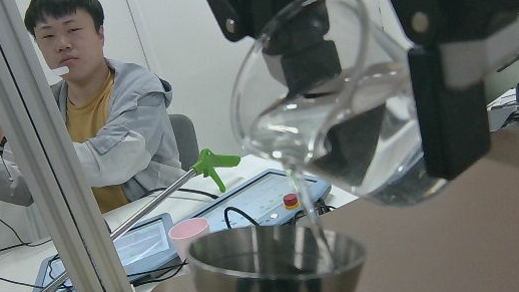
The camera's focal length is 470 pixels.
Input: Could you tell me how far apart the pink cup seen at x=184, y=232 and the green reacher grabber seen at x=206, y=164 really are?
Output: 332 mm.
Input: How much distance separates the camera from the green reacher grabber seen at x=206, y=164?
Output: 1158 mm.
